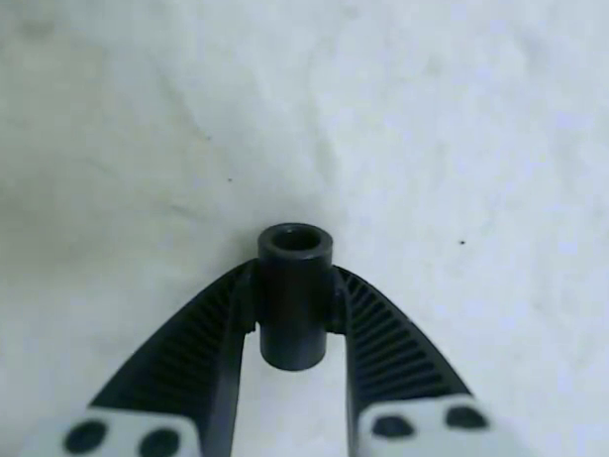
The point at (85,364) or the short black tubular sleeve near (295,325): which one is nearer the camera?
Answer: The short black tubular sleeve near (295,325) is in front.
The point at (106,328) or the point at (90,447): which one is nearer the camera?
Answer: The point at (90,447) is in front.
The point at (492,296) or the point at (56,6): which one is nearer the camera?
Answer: The point at (56,6) is in front.
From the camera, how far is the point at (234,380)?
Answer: 4.1 inches, roughly.
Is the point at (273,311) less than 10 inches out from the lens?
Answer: Yes.
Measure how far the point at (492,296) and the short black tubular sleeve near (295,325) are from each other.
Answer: 2.5 inches or so.
